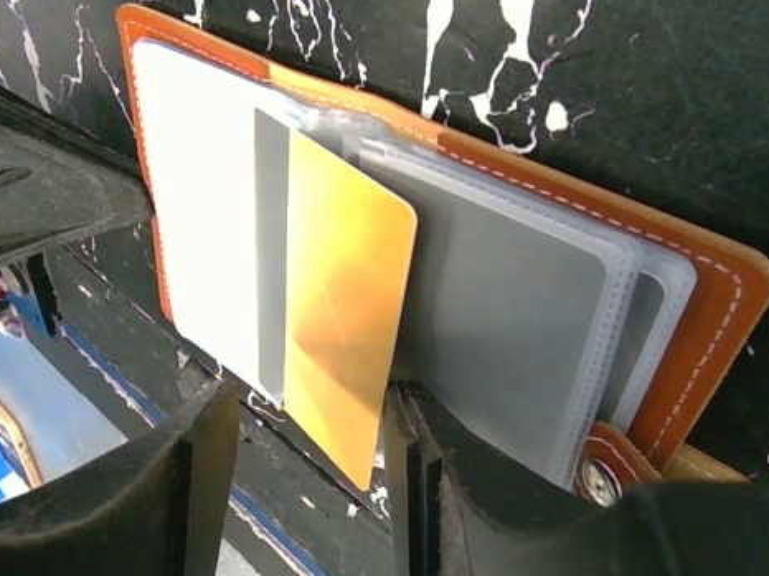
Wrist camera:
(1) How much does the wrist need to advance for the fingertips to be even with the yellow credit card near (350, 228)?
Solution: approximately 13 mm
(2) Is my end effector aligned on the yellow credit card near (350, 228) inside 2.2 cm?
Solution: no
